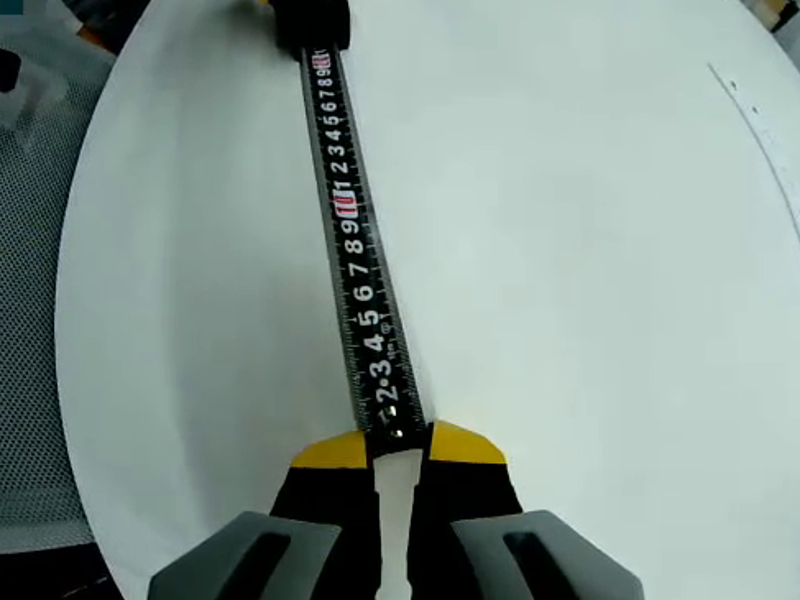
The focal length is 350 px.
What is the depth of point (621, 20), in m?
0.195
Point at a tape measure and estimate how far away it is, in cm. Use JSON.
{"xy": [386, 405], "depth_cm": 11.2}
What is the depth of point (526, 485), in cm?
11.4
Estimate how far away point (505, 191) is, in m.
0.150
